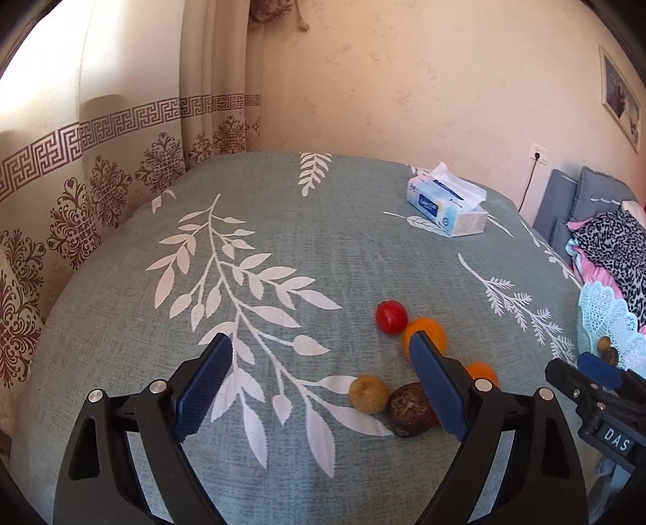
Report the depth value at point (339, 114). It's 0.925m away.
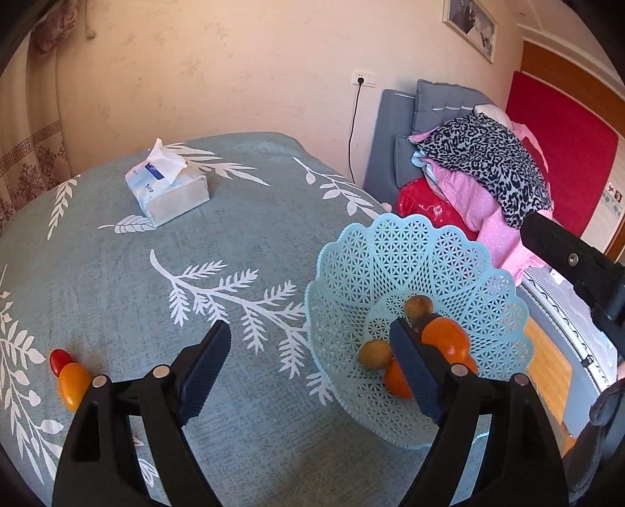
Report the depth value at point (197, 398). It's 0.070m away.
